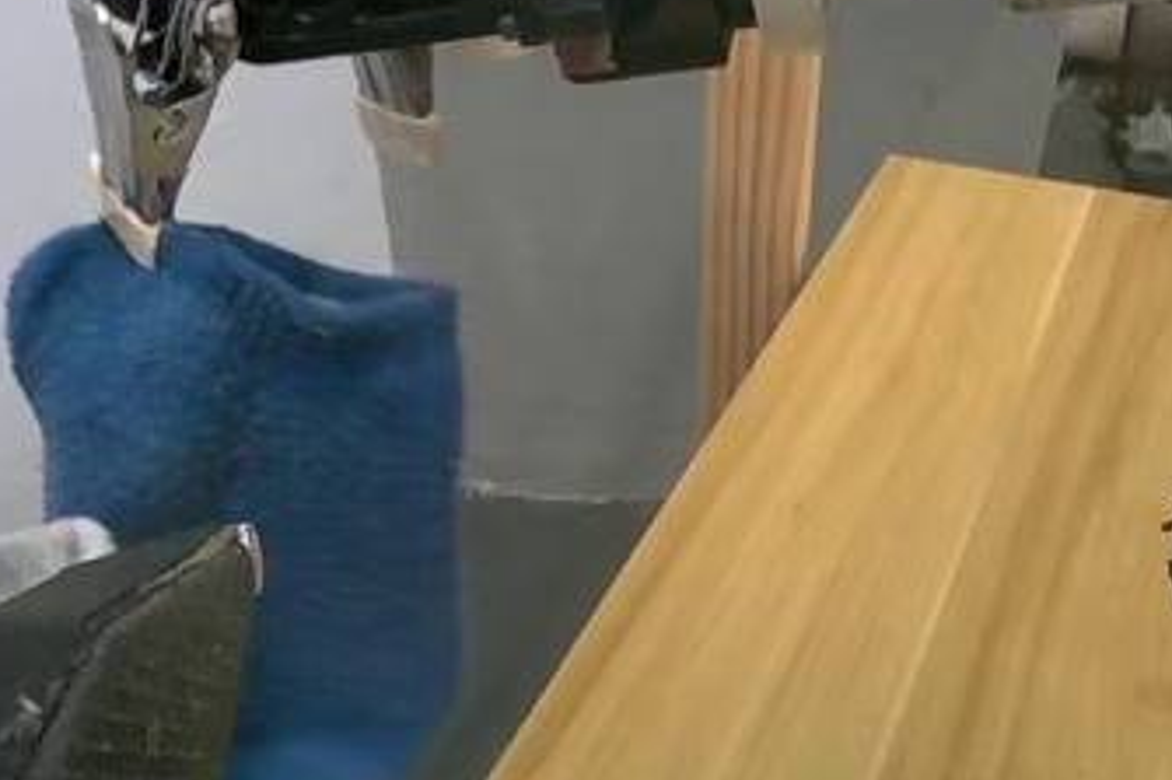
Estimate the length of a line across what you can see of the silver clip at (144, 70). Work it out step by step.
Actual span: about 2.4 cm
Opposite edges: (84, 79), (236, 58)
Span in pixels = sqrt((236 - 84)^2 + (79 - 58)^2) = 153 px
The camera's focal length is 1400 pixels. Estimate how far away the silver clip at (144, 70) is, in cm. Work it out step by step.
Distance from the camera = focal length * actual span / span in pixels = 1400 * 2.4 / 153 = 22.0 cm
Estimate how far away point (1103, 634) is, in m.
0.400
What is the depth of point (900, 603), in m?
0.414
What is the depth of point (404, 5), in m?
0.198
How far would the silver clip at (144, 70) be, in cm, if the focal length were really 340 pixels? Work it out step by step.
Distance from the camera = focal length * actual span / span in pixels = 340 * 2.4 / 153 = 5.3 cm
